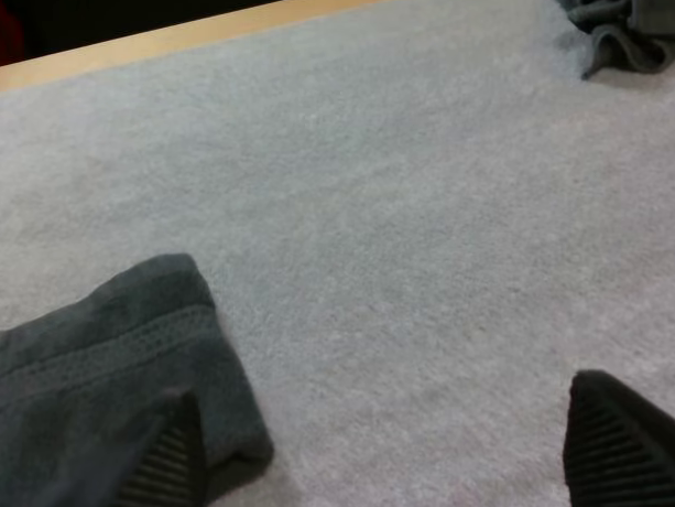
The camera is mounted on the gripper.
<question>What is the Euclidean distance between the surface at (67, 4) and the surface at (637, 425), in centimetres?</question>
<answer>129.9 centimetres</answer>
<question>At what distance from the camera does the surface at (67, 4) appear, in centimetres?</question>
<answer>119.1 centimetres</answer>
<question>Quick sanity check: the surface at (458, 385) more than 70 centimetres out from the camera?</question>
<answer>no</answer>
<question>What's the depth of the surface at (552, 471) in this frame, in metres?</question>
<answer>0.324 metres</answer>
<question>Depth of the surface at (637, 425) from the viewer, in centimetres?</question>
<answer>8.2 centimetres</answer>
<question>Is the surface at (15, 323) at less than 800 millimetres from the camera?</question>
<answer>yes</answer>
